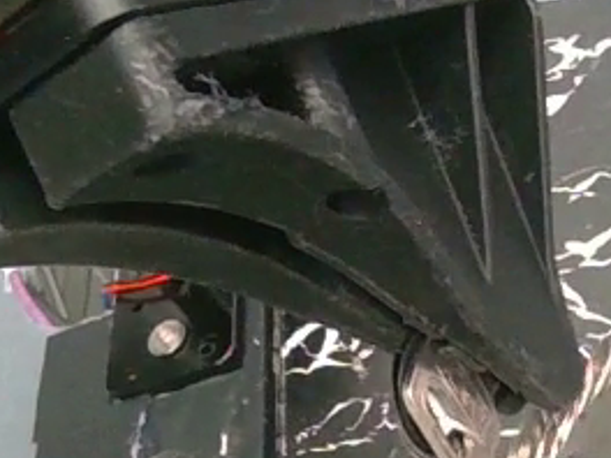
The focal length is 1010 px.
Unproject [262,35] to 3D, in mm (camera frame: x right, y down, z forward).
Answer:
(-5, -22, 121)

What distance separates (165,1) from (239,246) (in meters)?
0.049

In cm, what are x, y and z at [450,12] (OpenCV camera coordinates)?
(2.3, -3.4, 16.4)

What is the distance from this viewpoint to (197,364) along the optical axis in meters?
0.466

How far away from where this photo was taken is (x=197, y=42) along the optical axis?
0.112 meters

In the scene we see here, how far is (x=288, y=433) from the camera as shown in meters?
0.418

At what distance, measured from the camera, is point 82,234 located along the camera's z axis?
0.447 ft

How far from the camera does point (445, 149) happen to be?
17.0cm

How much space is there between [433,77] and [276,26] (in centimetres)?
5.1

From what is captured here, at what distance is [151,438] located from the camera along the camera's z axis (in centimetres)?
45.7

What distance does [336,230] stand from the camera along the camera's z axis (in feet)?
0.475

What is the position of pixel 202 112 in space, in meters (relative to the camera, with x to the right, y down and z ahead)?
(-0.010, -0.012, 0.109)

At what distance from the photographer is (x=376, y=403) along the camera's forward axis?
40.7cm

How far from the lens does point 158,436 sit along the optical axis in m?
0.457

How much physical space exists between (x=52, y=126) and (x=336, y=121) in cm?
3.8

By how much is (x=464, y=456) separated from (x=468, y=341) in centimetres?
2.1
